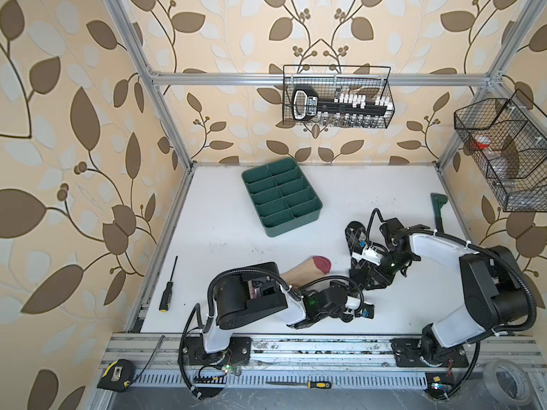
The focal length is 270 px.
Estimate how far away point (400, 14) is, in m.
0.79
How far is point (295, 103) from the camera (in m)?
0.87
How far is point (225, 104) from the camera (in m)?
1.03
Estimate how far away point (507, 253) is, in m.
0.48
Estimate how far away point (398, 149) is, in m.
1.19
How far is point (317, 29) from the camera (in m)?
0.82
